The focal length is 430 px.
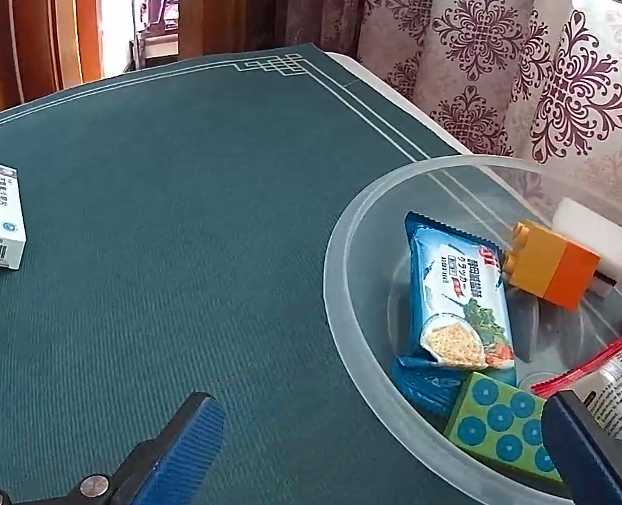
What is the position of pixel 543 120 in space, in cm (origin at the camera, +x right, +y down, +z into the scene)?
(20.7, -12.5, 33.2)

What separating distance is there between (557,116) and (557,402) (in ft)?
1.03

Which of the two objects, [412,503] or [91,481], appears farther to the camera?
[412,503]

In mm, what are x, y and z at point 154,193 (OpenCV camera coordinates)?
(-104, -39, 265)

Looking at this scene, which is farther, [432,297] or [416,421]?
[432,297]

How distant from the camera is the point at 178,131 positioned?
1.069 feet

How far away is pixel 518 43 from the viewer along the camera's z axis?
0.48 meters

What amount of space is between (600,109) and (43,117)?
0.52m

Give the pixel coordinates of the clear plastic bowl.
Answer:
[341,302]

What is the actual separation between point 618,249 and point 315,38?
0.77 meters

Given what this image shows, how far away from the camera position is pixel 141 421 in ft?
0.50

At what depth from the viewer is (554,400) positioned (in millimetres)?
91

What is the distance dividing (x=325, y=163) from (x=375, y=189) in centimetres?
9.4

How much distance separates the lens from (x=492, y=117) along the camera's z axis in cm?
57.0

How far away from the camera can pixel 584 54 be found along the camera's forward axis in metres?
0.27

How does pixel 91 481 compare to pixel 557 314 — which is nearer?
pixel 91 481

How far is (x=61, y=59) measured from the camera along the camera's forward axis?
3.588 ft

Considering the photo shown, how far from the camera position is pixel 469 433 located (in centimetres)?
13.0
